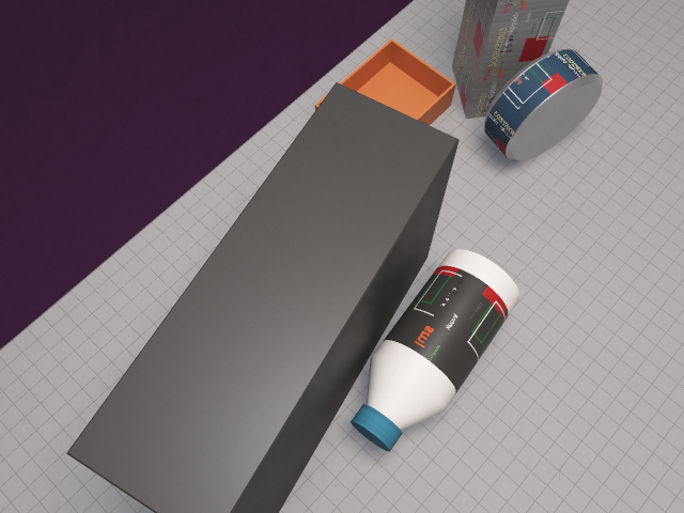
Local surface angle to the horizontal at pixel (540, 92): 27°
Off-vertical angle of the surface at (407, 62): 0°
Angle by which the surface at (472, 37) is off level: 90°
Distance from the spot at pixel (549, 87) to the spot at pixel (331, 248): 22.2cm
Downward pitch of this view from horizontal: 66°
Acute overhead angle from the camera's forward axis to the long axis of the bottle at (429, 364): 37°
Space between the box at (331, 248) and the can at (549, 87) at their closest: 8.9cm
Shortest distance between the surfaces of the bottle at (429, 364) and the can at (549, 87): 9.2cm
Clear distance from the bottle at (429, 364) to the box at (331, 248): 0.4cm
